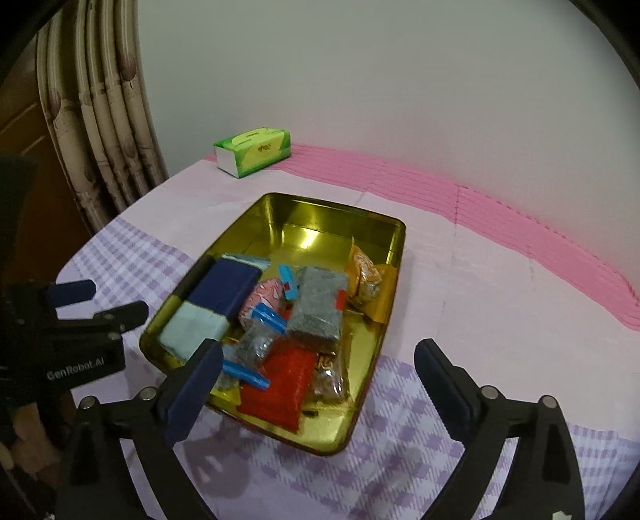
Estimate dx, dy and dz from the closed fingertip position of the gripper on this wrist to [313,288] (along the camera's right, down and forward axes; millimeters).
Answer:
(-5, -25, 54)

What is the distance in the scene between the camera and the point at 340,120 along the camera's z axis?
45.2 cm

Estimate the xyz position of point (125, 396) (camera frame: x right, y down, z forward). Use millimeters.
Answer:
(-189, 122, 164)

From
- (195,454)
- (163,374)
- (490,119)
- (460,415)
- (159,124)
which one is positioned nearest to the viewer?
(460,415)

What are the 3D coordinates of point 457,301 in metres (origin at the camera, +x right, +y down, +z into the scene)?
(0.153, 0.032, 0.240)

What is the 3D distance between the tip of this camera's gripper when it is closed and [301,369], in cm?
5.0

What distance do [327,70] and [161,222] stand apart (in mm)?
433

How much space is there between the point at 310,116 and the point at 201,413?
0.568 metres

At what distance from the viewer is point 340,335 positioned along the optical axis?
158 mm

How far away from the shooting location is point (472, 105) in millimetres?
298

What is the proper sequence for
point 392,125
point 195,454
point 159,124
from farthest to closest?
1. point 159,124
2. point 392,125
3. point 195,454

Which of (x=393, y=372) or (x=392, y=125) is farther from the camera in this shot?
(x=392, y=125)

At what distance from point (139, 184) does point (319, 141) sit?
0.821m

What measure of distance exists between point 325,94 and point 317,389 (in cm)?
52.6

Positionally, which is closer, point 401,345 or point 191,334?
point 191,334

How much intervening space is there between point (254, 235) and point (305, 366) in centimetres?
18.4

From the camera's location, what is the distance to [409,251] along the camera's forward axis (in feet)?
0.962

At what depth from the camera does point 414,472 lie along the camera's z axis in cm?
13.2

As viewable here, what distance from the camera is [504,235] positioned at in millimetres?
322

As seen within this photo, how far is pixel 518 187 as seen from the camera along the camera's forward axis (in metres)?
0.340

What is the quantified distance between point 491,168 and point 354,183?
27.6 centimetres

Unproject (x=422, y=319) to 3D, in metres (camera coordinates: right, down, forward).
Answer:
(0.104, 0.047, 0.228)

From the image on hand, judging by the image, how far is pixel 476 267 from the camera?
274 millimetres

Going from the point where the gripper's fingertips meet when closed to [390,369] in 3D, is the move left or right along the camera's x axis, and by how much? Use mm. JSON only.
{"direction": "right", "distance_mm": 61}

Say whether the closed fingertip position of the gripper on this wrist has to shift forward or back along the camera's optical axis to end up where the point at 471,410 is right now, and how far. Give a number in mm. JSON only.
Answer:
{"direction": "back", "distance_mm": 70}

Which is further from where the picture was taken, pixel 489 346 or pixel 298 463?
pixel 489 346

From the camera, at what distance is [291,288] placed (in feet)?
0.735
